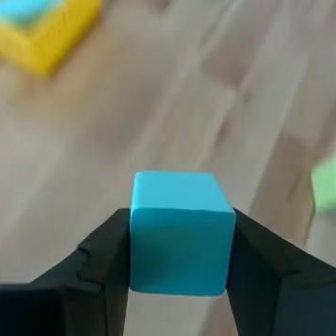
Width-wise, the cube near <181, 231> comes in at 0.029 metres.
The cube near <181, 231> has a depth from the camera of 0.085 metres.
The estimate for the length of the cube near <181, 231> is 0.042 metres.
